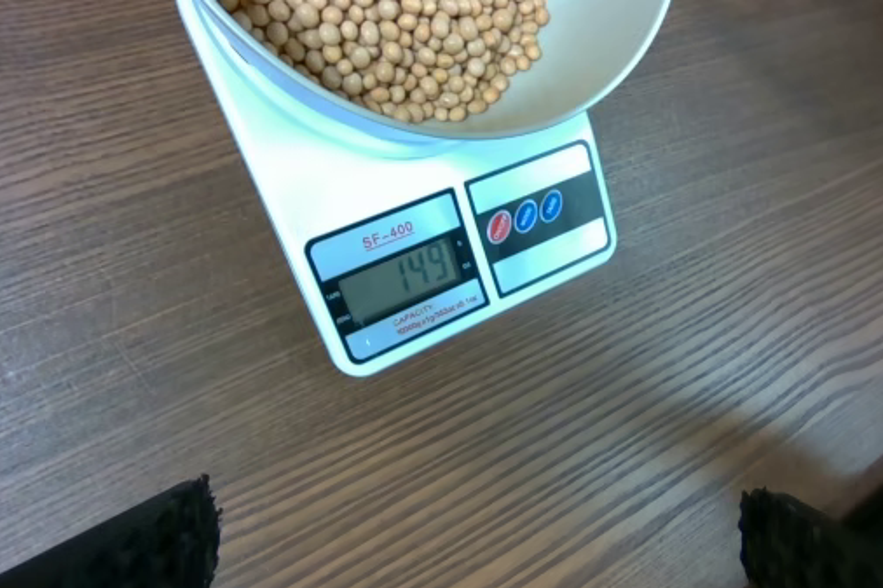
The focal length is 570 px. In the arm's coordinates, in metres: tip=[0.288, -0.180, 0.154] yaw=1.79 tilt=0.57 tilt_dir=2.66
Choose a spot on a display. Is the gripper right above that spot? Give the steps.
Display: pixel (390, 287)
Going straight down, the gripper lands at: (345, 379)
Gap right in the image ≈ 0.016 m
Gap up in the image ≈ 0.040 m
Image right, in the arm's axes = (cos(yaw), sin(yaw)) = (cos(1.79), sin(1.79)) = (-0.217, 0.976)
Image up, in the arm's axes = (-sin(yaw), cos(yaw)) = (-0.976, -0.217)
Move = gap right × image right + gap up × image up = 0.016 × (-0.217, 0.976) + 0.040 × (-0.976, -0.217) = (-0.043, 0.007) m
Target = tip + move = (0.288, -0.180) + (-0.043, 0.007) = (0.245, -0.173) m
Distance to move = √((-0.043)² + 0.007²) = 0.044 m
Lined up (within 0.02 m)? 0.044 ≥ 0.02, so no
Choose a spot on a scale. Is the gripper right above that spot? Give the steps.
Scale: pixel (435, 229)
Going straight down, the gripper lands at: (345, 379)
Gap right in the image ≈ 0.035 m
Gap up in the image ≈ 0.066 m
Image right, in the arm's axes = (cos(yaw), sin(yaw)) = (cos(1.79), sin(1.79)) = (-0.217, 0.976)
Image up, in the arm's axes = (-sin(yaw), cos(yaw)) = (-0.976, -0.217)
Move = gap right × image right + gap up × image up = 0.035 × (-0.217, 0.976) + 0.066 × (-0.976, -0.217) = (-0.072, 0.020) m
Target = tip + move = (0.288, -0.180) + (-0.072, 0.020) = (0.216, -0.160) m
Distance to move = √((-0.072)² + 0.020²) = 0.075 m
Lined up (within 0.02 m)? 0.075 ≥ 0.02, so no
